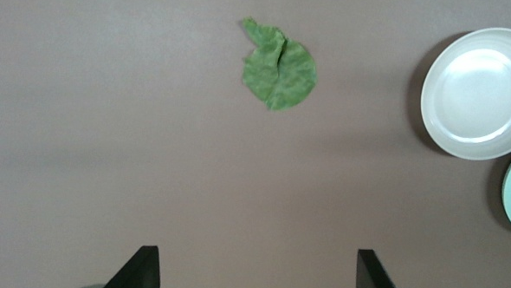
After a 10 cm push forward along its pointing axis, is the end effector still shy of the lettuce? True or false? True
